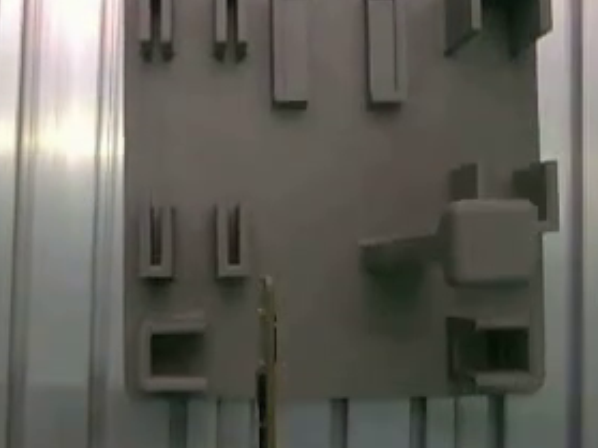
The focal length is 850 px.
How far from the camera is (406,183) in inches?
16.86

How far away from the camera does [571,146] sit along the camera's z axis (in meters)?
0.450

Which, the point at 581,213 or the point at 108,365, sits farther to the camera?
the point at 581,213

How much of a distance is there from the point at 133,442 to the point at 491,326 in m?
0.178

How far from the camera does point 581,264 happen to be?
0.445 metres

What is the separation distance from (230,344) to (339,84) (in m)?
0.139

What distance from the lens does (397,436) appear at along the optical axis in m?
0.425

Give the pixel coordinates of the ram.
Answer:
(268, 376)

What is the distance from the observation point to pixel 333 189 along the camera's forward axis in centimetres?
42.3

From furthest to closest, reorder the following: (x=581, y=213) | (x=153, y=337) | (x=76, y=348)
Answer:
(x=581, y=213) > (x=76, y=348) > (x=153, y=337)

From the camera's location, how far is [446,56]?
43.6cm

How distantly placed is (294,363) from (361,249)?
64 millimetres

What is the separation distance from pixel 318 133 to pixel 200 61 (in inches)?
2.70

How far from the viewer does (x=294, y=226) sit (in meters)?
0.420

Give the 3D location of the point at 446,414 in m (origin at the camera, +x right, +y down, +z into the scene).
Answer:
(0.073, 0.095, 0.430)

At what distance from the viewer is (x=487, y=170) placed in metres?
0.434

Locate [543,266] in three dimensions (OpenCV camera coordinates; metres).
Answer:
(0.122, 0.022, 0.440)

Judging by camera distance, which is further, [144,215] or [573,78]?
[573,78]
